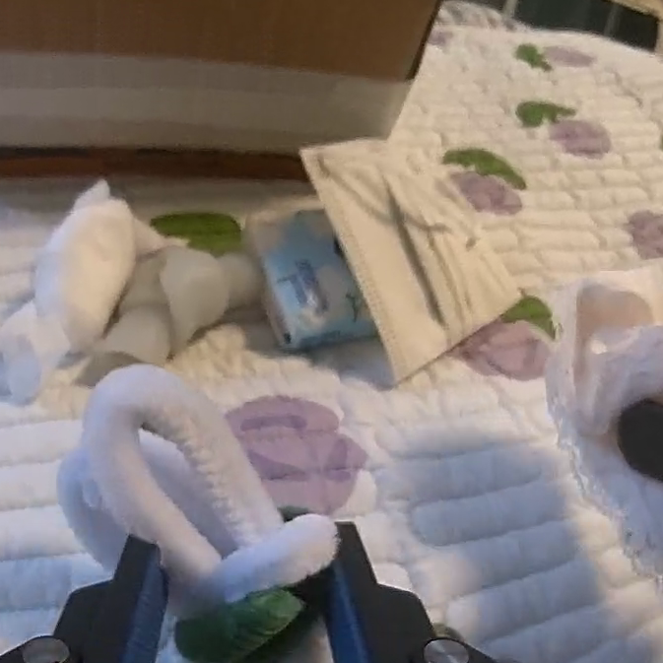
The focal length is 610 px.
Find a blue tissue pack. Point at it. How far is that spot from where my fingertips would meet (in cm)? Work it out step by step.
Where the fingertips would meet: pixel (240, 546), depth ≈ 13.1 cm
Blue tissue pack: pixel (309, 281), depth ≈ 21.0 cm
Ahead = object depth - fingertip depth = 21.0 - 13.1 = 7.9 cm
Right of the fingertips ≈ 2.4 cm
Down from the fingertips ≈ -7.2 cm
Straight-line distance = √(ahead² + right² + down²) = √(7.9² + 2.4² + (-7.2)²) = 11.0 cm
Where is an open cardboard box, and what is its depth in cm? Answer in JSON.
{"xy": [162, 20], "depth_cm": 19.1}
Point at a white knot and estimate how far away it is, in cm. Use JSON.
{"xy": [181, 473], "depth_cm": 11.9}
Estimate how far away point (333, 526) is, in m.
0.11
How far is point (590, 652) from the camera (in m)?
0.15
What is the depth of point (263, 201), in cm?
26.2
